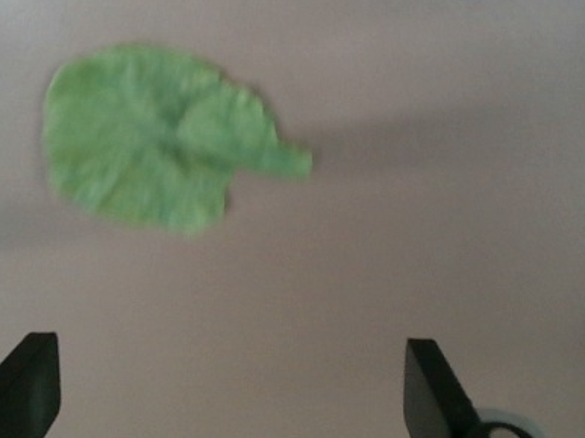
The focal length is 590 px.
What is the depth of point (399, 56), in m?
0.334
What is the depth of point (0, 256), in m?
0.340
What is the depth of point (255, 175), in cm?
34.3
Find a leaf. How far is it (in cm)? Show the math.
Position in the image: (149, 134)
Opposite edges: (45, 115), (309, 168)
Size in the image = sqrt((309 - 45)^2 + (168 - 115)^2) = 269 px
Physical size: about 15.1 cm
Distance = focal length * physical size / size in the image = 590 * 15.1 / 269 = 33.1 cm
